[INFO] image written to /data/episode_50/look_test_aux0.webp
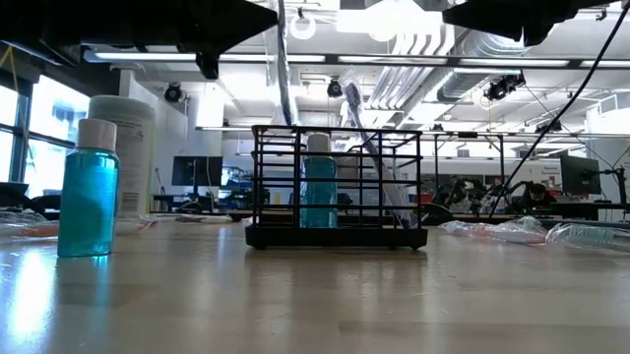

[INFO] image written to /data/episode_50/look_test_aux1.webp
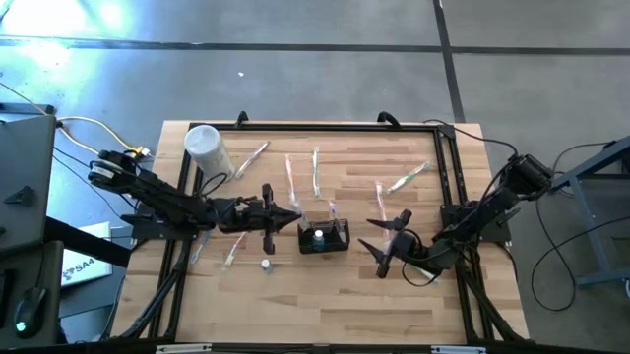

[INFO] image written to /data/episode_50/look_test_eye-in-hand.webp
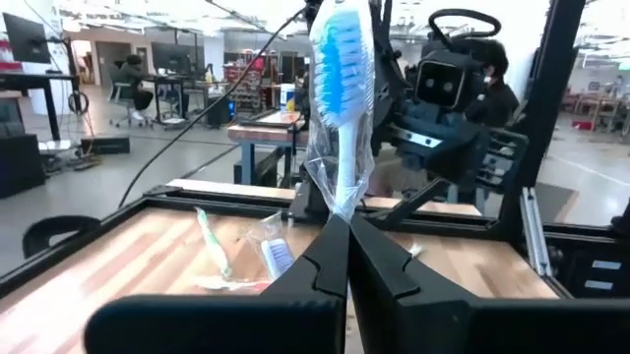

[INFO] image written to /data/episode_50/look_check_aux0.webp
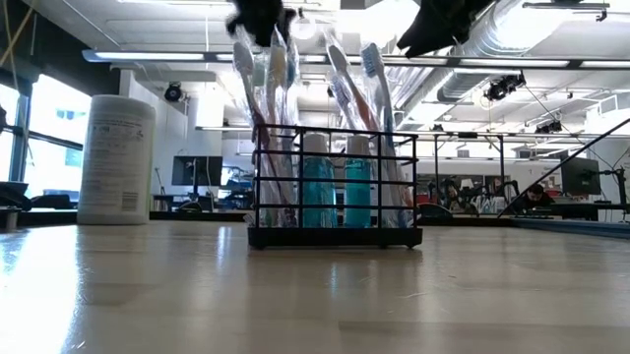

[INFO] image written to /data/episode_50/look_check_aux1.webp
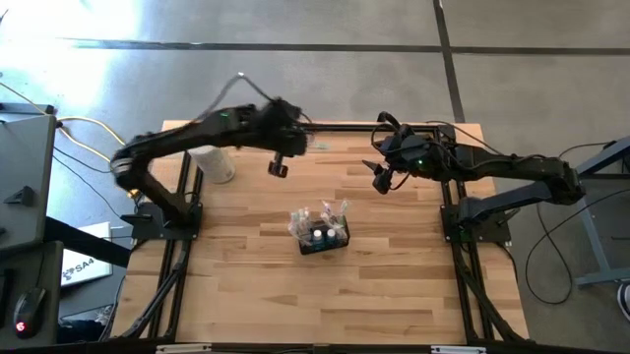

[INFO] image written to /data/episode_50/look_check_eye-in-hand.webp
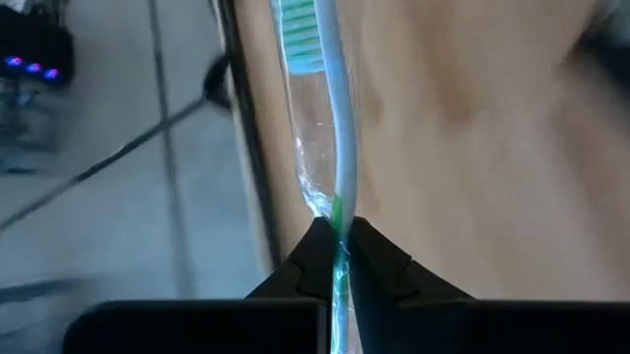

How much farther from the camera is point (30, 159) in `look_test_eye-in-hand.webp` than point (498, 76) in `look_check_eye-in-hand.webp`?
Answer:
2.66 metres.
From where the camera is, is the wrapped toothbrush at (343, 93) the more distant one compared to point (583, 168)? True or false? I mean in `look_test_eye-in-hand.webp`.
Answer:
False.
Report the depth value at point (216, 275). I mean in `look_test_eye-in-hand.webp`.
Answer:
0.46 metres.
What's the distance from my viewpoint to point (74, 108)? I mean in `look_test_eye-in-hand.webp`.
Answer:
3.96 metres.
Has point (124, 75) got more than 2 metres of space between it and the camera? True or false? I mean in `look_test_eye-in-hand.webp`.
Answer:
True.
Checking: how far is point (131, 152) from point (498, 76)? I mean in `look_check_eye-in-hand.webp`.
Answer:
2.54 metres.
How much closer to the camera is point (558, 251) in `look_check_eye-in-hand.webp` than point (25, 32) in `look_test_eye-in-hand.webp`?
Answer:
3.06 metres.
